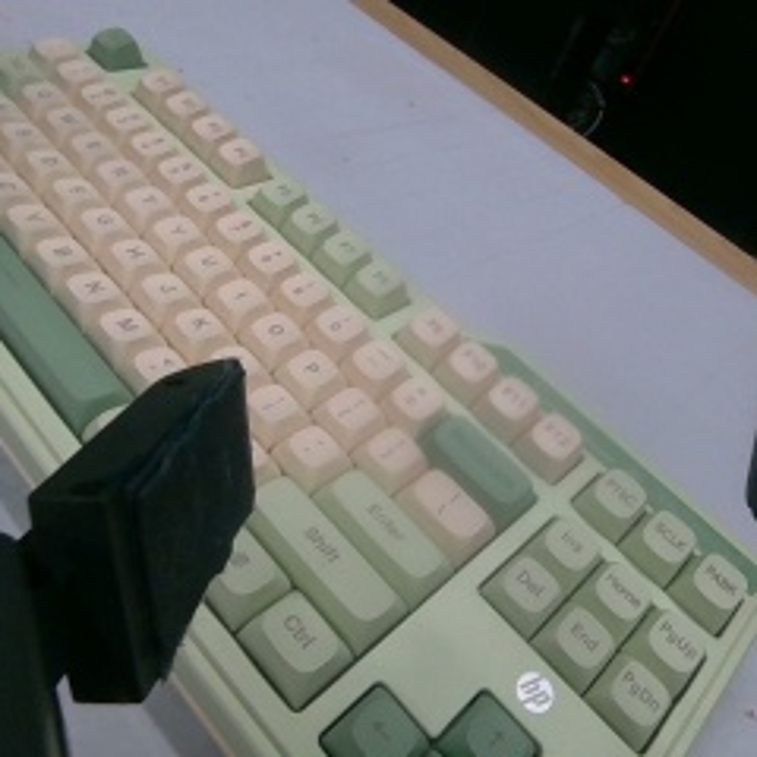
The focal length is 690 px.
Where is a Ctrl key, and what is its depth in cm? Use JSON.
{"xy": [291, 641], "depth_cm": 15.8}
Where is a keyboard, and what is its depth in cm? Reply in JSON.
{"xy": [484, 597], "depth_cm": 18.8}
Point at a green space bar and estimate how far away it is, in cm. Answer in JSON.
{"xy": [74, 376], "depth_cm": 18.9}
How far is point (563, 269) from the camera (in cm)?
37.3
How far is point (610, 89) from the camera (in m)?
1.89
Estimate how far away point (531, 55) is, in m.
1.73
